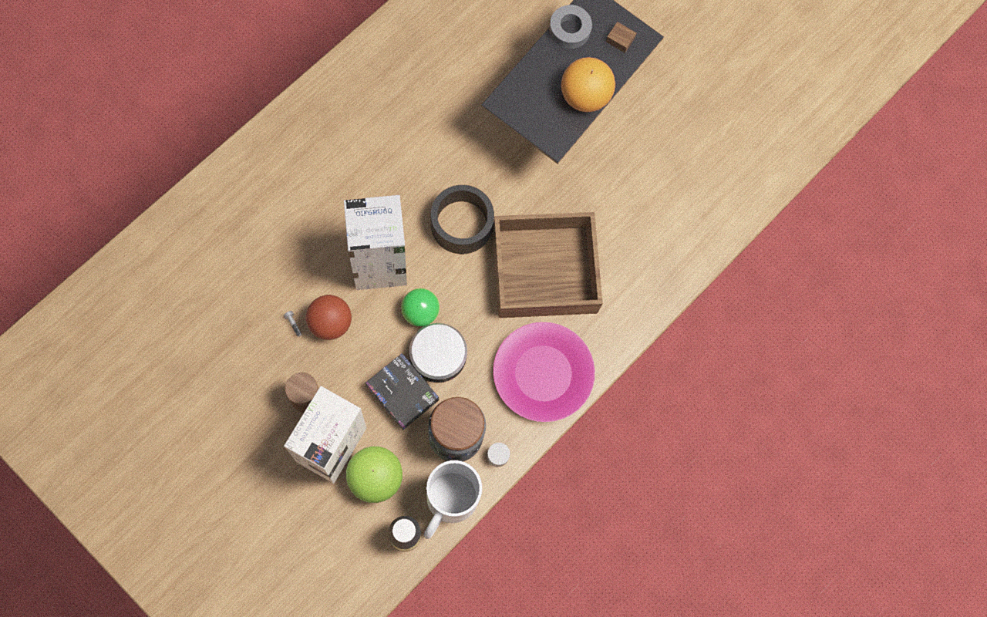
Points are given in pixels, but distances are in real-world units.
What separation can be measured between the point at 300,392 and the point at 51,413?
372mm

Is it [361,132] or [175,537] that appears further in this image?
[361,132]

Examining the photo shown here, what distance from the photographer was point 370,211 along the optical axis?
5.225ft

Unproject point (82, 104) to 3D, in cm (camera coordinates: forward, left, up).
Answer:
(278.0, 97.6, 48.4)

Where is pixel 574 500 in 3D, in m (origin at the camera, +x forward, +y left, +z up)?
(2.599, -0.179, -0.427)

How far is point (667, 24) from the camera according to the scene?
75.28 inches

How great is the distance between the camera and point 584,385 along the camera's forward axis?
1.73m

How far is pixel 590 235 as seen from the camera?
177.0 cm

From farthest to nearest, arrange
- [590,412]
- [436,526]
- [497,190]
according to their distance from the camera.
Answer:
1. [590,412]
2. [497,190]
3. [436,526]

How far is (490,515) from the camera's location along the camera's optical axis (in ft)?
8.46

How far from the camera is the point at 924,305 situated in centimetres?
276.5

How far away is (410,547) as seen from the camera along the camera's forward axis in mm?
1613

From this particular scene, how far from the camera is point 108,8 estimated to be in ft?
9.35

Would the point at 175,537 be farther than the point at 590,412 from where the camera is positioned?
No

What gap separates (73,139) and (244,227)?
1180 millimetres

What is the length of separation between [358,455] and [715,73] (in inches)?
33.08

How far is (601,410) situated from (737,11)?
3.403 feet
